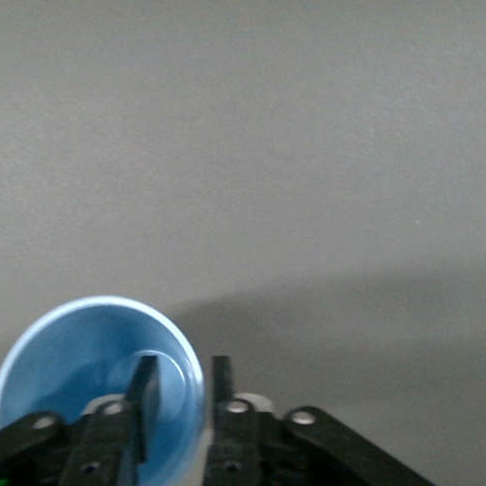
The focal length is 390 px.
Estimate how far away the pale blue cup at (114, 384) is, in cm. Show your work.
Real span: about 8.8 cm
Edge pixels: (10, 349), (204, 416)
Apparent span = sqrt((204 - 10)^2 + (416 - 349)^2) = 205 px
Depth = focal length * real span / apparent span = 390 * 8.8 / 205 = 16.7 cm
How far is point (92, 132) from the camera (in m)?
0.239
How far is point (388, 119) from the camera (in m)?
0.237
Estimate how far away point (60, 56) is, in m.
0.238
